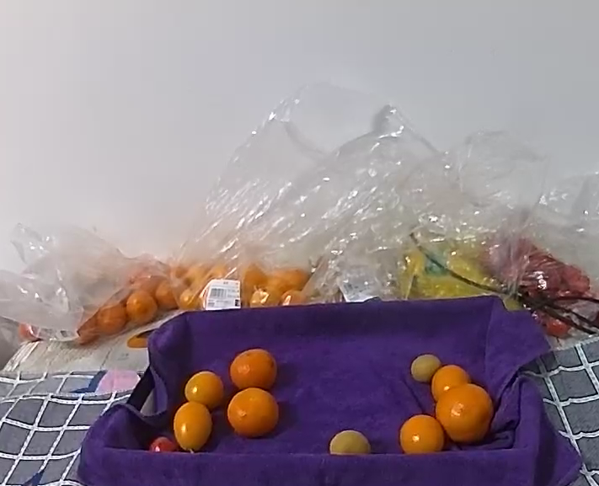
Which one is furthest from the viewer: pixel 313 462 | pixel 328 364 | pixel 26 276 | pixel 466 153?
pixel 26 276

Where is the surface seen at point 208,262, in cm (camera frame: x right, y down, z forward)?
(-10.8, 2.0, 61.2)

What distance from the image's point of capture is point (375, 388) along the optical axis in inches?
16.67

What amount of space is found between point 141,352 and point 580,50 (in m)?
0.598

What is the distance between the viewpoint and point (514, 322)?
0.425m

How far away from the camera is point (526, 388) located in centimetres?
34.3

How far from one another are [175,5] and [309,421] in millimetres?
496

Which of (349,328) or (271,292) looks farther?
(271,292)

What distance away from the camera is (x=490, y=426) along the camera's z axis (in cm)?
33.4

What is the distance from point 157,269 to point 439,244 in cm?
36.4

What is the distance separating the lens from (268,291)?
563 mm

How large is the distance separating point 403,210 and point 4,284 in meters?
0.427

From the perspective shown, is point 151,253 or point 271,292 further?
point 151,253

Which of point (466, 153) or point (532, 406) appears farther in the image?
point (466, 153)

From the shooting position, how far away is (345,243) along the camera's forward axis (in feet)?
1.795

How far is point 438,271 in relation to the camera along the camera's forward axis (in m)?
0.512

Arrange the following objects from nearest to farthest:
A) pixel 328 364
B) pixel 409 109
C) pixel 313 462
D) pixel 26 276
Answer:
pixel 313 462 → pixel 328 364 → pixel 26 276 → pixel 409 109

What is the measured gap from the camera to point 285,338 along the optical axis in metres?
0.511

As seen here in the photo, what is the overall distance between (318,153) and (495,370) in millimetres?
293

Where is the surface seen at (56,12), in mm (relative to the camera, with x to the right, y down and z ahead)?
(-342, -321, 599)

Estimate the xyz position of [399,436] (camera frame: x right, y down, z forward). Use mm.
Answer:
(73, 144, 364)

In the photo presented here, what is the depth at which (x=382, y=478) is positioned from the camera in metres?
0.310

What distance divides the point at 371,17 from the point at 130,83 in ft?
0.989
